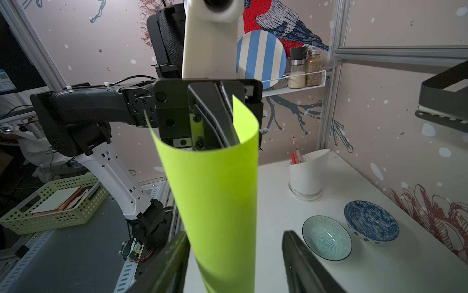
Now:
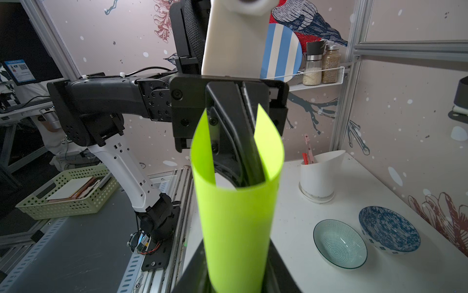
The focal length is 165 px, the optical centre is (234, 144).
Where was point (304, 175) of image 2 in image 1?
[292, 175]
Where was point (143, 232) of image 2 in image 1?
[135, 240]
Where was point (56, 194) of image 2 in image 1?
[42, 207]
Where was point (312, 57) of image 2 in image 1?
[296, 62]
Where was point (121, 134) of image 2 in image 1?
[109, 142]
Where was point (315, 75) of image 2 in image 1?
[299, 79]
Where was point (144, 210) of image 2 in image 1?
[135, 217]
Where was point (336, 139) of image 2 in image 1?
[322, 139]
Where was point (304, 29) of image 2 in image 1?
[287, 35]
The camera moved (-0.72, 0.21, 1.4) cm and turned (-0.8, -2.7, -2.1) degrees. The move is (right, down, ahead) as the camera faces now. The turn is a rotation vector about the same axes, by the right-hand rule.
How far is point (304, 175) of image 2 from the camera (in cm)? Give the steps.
In image 1: (292, 175)
Lens distortion: small
Corrected for the turn = (292, 175) rotated by (0.8, 2.7, 2.1) degrees = (300, 175)
Disparity in x = 300 - 304 = -4 px, too small to triangulate
Depth ≈ 55.0 cm
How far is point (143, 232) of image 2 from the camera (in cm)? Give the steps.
In image 1: (135, 240)
Lens distortion: small, but non-square pixels can throw off triangulation
Depth ≈ 50.1 cm
